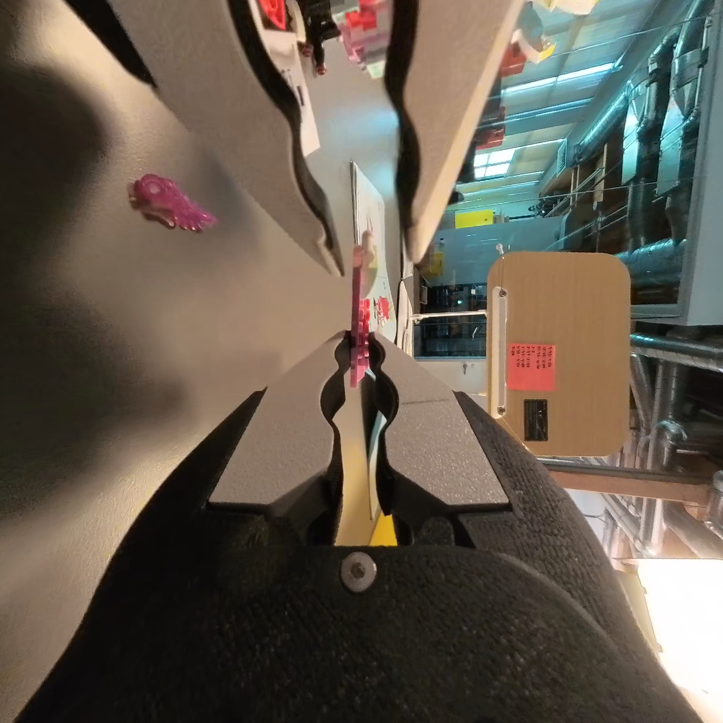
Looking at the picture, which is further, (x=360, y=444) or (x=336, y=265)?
(x=360, y=444)

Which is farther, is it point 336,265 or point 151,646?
point 336,265

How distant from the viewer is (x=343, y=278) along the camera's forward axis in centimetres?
26.2

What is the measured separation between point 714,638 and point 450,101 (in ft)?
3.285

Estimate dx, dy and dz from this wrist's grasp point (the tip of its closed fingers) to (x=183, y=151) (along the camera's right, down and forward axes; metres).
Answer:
(-0.063, -0.062, -0.044)

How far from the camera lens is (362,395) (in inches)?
12.83

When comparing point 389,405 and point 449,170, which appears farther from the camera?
point 389,405

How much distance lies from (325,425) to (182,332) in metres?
0.066

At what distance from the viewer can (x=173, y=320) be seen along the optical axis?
10.6cm

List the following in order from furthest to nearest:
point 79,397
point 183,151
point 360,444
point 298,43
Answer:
point 360,444
point 298,43
point 183,151
point 79,397

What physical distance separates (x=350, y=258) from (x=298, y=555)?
0.867 ft

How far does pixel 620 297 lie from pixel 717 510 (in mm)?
3050

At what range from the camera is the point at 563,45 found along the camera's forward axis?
3.694m

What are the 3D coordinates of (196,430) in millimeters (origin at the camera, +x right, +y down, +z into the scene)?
(-63, 27, 116)

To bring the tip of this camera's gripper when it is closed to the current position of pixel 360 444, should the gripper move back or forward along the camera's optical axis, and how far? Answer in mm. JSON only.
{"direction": "forward", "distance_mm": 162}

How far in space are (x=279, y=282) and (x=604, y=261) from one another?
579 millimetres

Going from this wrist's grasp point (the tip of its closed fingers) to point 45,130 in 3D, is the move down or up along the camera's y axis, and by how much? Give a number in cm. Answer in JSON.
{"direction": "up", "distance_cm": 4.2}

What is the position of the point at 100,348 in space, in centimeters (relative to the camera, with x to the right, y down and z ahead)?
(-7.2, -0.4, 8.4)

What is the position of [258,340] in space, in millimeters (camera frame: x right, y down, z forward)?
(-52, -10, 152)

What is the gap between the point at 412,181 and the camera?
7.8cm

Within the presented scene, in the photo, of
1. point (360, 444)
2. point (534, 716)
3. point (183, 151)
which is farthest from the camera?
point (360, 444)

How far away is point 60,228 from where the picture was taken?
0.247 ft

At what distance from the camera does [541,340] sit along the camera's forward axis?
1.666ft

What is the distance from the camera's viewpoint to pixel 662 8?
3.117 metres

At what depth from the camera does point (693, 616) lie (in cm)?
60.6

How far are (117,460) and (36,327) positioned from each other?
1.63 inches

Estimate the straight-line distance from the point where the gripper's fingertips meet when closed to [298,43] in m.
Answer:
0.183
